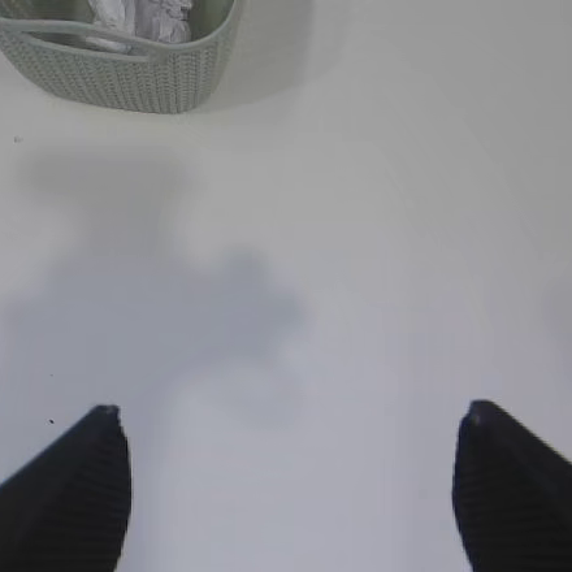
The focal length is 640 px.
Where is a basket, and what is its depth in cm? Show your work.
Location: (112, 65)
Edge pixels: (7, 56), (228, 56)
Size in the image = 228 - 7 = 221 px
Actual size ≈ 12.6 cm
Depth = focal length · actual size / size in the image = 640 · 12.6 / 221 = 36.5 cm
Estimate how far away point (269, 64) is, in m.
0.448
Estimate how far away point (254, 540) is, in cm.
35.9
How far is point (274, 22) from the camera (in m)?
0.458
